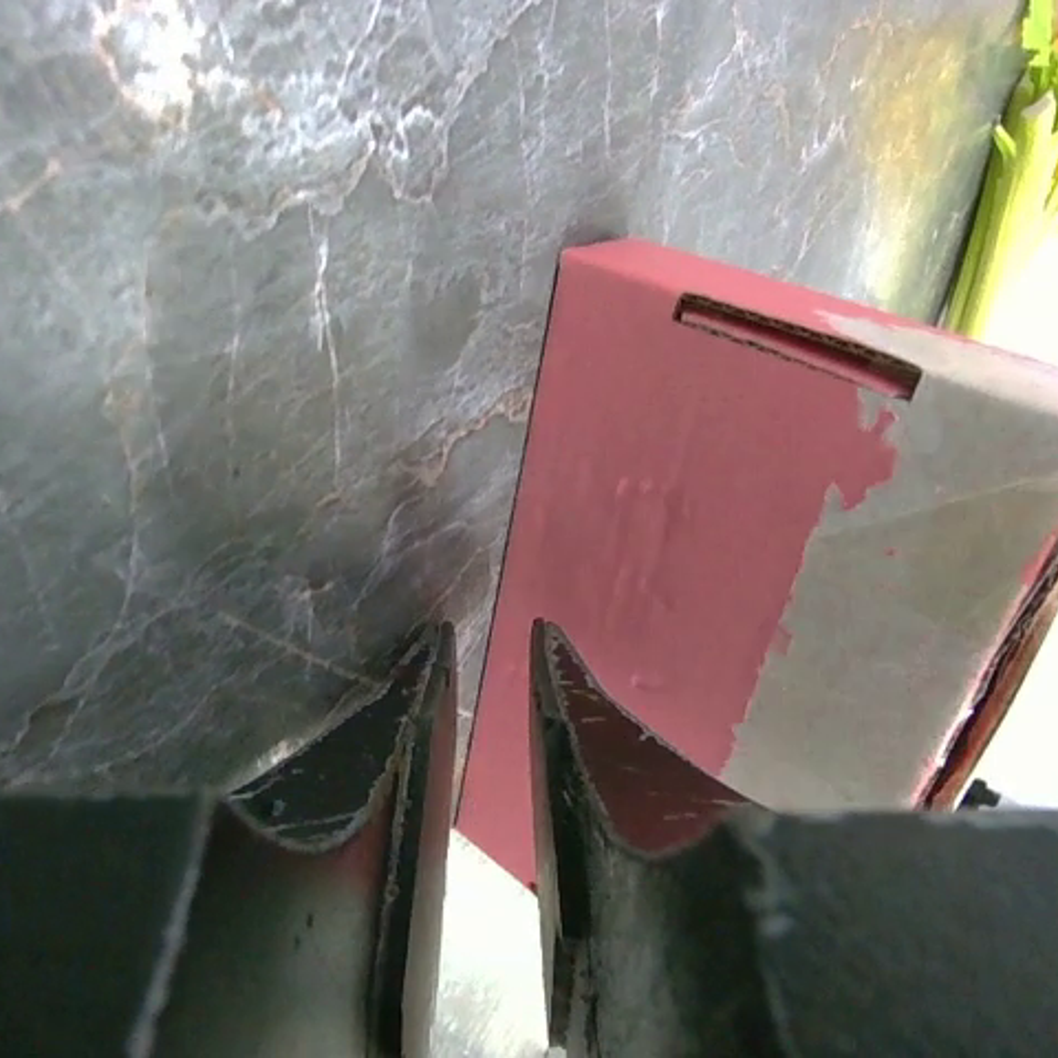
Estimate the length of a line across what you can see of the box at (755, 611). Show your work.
True span ~ 8.1 cm
Endpoints: (510, 538), (1012, 689)
Span in the image = sqrt((1012 - 510)**2 + (689 - 538)**2) = 524 px
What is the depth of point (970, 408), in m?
0.103
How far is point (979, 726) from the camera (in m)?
0.111
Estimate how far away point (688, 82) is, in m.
0.148
